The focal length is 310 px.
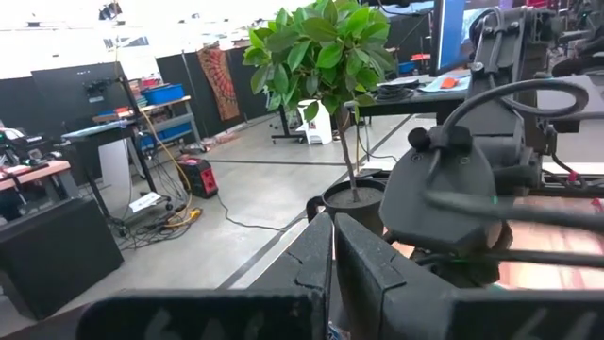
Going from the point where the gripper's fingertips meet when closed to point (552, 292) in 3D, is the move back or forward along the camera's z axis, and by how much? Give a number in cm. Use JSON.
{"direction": "back", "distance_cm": 7.4}

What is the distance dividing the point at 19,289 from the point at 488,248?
2.513 meters

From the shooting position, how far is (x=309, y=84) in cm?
41.6

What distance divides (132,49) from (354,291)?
5607 millimetres

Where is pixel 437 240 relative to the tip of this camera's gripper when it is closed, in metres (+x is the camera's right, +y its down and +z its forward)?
(0.063, 0.018, 0.059)

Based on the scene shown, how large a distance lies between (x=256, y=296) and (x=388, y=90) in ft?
4.284

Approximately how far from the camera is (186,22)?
515.1 cm

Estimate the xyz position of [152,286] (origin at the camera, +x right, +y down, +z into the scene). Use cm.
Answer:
(-103.2, 77.1, 205.9)

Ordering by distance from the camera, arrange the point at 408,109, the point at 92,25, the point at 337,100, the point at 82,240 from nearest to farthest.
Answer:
the point at 337,100 < the point at 408,109 < the point at 82,240 < the point at 92,25

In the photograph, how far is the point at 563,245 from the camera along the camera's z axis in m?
0.469

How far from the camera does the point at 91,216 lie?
2.163 m

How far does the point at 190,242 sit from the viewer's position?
254.0 cm

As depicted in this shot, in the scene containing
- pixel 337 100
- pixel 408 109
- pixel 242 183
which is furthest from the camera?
pixel 242 183

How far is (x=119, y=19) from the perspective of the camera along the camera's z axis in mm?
4461

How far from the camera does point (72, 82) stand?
2.623 m

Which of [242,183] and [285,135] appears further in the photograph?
[285,135]

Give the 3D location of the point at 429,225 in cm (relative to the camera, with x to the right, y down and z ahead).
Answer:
(7.1, 3.0, 17.3)

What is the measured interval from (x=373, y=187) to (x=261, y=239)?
189.6cm

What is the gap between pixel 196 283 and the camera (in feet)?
6.566

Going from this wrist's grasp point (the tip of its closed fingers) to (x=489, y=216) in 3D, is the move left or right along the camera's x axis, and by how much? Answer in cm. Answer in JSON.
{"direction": "right", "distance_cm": 8.8}

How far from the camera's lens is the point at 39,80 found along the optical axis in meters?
2.463

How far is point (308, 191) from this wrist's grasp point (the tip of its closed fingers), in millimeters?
2936

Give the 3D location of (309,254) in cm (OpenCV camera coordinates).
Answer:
(0.1, 2.0, 7.3)

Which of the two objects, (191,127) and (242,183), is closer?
(242,183)

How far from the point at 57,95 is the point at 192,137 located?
2740 mm

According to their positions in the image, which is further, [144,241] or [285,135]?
[285,135]

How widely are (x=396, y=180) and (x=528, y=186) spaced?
4.08 inches
